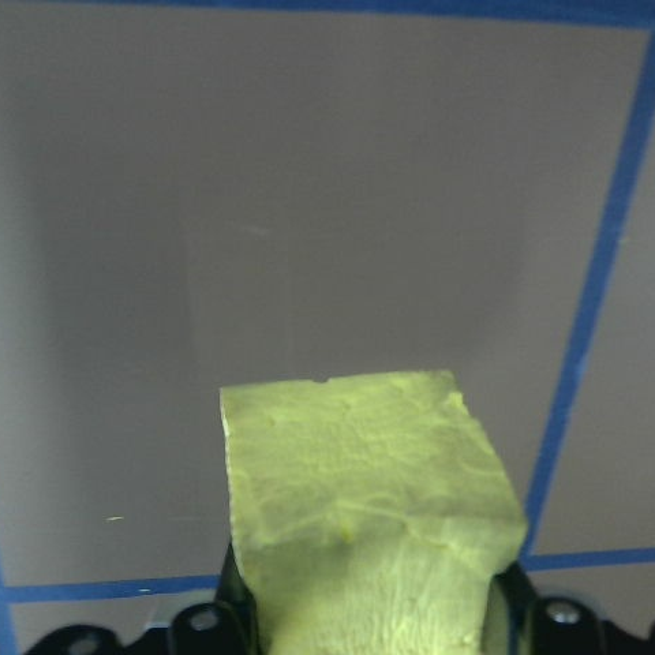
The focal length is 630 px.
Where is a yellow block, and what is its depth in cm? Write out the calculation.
Position in the image: (378, 519)
Edge pixels: (233, 530), (518, 506)
Size in pixels = sqrt((518 - 233)^2 + (530 - 506)^2) = 286 px
Physical size ≈ 5.6 cm
Depth = focal length * physical size / size in pixels = 630 * 5.6 / 286 = 12.3 cm
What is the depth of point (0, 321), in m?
0.223
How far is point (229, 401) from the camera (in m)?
0.148
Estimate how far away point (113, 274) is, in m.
0.221
